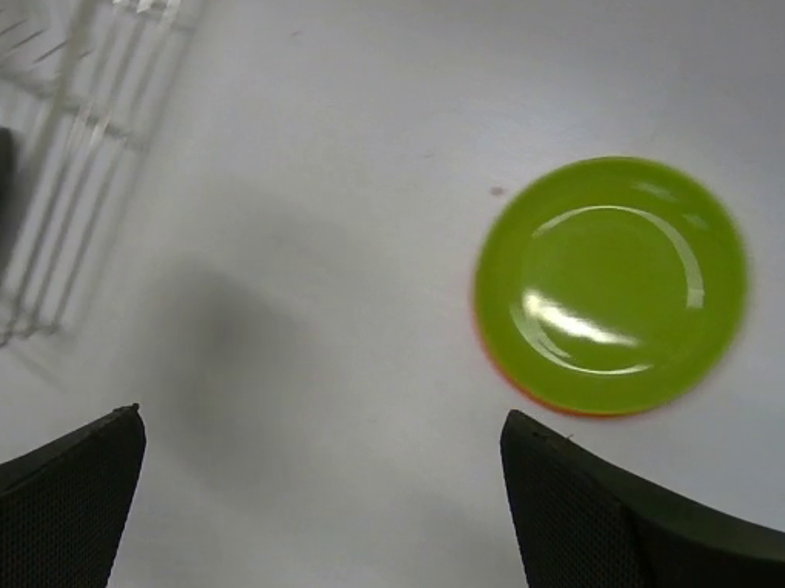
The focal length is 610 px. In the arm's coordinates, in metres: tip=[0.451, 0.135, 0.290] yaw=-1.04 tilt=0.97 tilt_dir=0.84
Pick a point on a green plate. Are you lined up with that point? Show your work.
Green plate: pixel (611, 291)
Going straight down, the gripper lands at: (509, 386)
Offset right in the picture ≈ 0.063 m
Offset up in the picture ≈ 0.059 m
Picture right, in the arm's axes = (cos(yaw), sin(yaw)) = (cos(-1.04), sin(-1.04)) = (0.506, -0.862)
Picture up, in the arm's axes = (-sin(yaw), cos(yaw)) = (0.862, 0.506)
Move = offset right × picture right + offset up × picture up = 0.063 × (0.506, -0.862) + 0.059 × (0.862, 0.506) = (0.083, -0.024) m
Goal = tip + move = (0.451, 0.135) + (0.083, -0.024) = (0.534, 0.111) m
Distance to move = √(0.083² + (-0.024)²) = 0.086 m
Lined up (within 0.02 m)? 0.086 ≥ 0.02, so no
